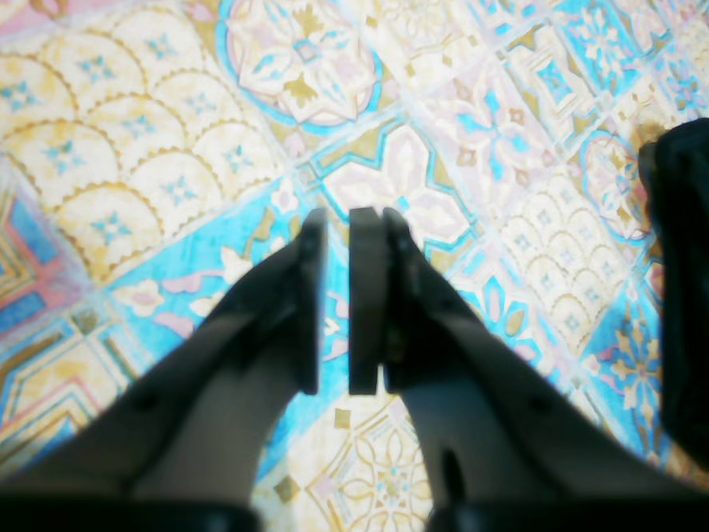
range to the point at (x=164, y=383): 0.066 metres.
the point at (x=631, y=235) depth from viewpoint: 0.313 metres.
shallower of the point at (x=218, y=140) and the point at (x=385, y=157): The point at (x=218, y=140).
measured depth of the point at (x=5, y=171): 0.148 metres.
